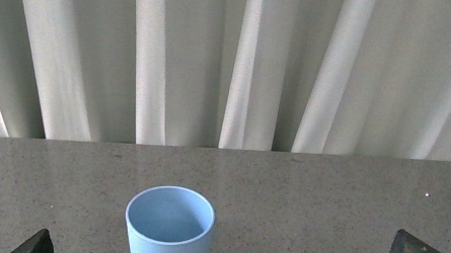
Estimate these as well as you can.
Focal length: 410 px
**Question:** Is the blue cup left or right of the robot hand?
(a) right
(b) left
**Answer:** b

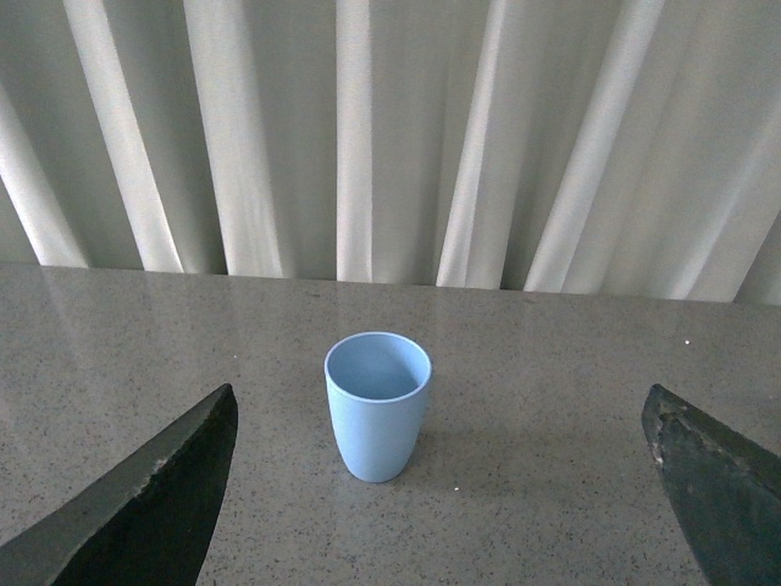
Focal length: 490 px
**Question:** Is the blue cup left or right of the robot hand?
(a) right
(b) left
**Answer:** b

